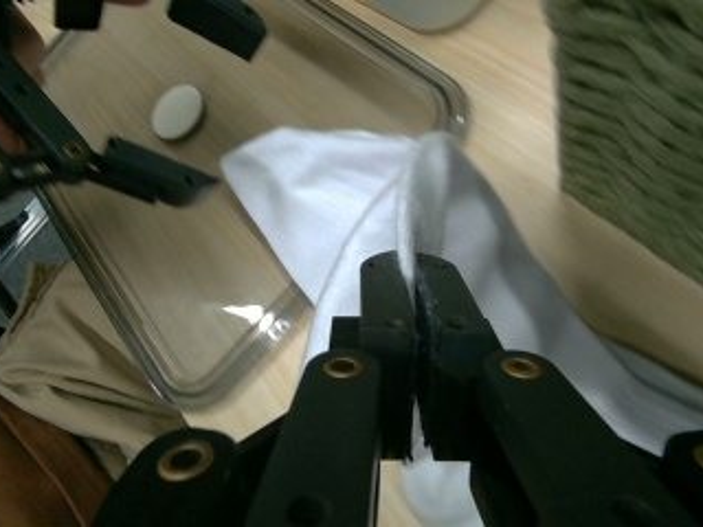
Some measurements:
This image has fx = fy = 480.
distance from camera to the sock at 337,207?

20.6 cm

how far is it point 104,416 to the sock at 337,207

18.3 cm

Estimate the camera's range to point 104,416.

26.9 cm

